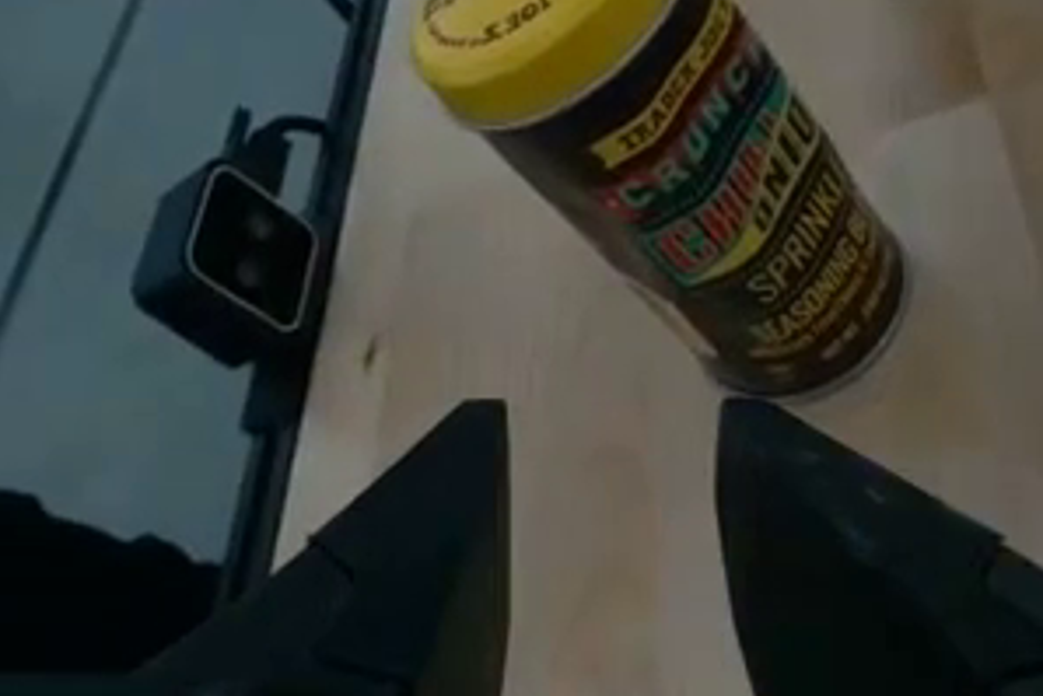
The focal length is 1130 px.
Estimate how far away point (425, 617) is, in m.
0.063
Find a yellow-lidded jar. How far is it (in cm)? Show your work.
Pixel: (652, 89)
Edge pixels: (567, 222), (777, 64)
Size in pixels = √((777 − 567)² + (222 − 64)²) = 263 px
Physical size ≈ 4.6 cm
Depth = focal length × physical size / size in pixels = 1130 × 4.6 / 263 = 19.8 cm
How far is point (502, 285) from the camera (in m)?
0.318
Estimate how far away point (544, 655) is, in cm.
24.1
